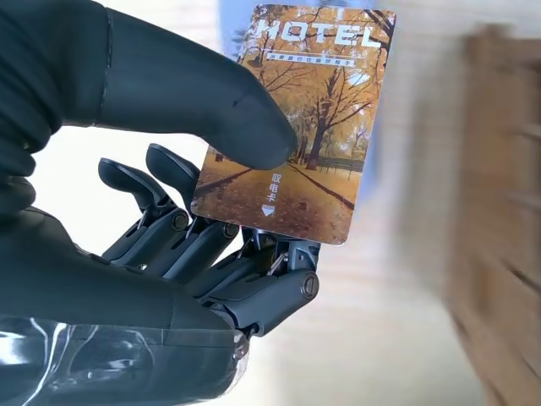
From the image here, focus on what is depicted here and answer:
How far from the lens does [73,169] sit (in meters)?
0.28

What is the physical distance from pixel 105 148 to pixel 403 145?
0.694 feet

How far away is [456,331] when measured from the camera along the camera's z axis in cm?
23.5

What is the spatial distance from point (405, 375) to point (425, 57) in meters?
0.21

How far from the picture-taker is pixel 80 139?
275 mm

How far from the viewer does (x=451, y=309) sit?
236 mm

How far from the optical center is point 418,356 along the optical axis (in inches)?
9.59

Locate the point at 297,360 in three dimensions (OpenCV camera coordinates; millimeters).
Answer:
(20, 115, 264)

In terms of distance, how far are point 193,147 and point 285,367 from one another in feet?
0.57

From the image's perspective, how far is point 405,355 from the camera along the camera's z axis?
0.808 feet

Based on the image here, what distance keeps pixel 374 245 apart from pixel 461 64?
0.13 meters

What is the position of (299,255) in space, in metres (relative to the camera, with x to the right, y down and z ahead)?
(0.011, 0.019, 0.136)

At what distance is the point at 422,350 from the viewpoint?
24.3 centimetres

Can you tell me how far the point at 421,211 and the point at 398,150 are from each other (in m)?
0.04

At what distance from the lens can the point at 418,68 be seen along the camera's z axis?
0.23 meters

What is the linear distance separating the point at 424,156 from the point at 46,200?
0.28 m

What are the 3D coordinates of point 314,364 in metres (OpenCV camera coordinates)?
(0.033, 0.117, 0.261)

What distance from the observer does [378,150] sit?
0.24 meters
